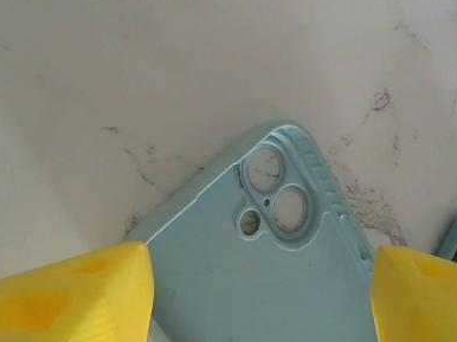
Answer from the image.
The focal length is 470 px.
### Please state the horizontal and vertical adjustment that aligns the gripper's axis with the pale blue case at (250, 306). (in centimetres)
0.4 cm to the left / 4.8 cm down

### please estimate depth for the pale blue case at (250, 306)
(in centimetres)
14.4 cm

